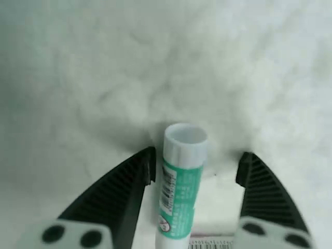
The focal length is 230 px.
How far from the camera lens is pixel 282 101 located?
0.381ft

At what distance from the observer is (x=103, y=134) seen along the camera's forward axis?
126 millimetres

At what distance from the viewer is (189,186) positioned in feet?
0.393

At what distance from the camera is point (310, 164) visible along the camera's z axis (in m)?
0.131

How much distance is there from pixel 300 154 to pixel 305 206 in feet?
0.134

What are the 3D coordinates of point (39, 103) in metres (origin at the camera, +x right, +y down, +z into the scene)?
(-0.066, -0.011, 0.117)

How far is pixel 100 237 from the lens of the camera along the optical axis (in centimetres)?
7.2

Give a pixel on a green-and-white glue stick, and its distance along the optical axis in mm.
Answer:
(181, 187), 120 mm

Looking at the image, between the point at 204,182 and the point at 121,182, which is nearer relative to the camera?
the point at 121,182

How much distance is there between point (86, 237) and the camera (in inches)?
2.82

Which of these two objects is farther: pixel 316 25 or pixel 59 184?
pixel 59 184

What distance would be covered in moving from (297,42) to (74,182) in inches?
5.42

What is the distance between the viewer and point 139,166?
0.365ft

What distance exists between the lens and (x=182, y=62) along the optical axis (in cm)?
10.9

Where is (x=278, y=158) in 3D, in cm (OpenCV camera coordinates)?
(6.0, 1.9, 13.0)

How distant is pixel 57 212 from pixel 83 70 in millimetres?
95

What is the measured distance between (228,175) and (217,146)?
0.83 inches
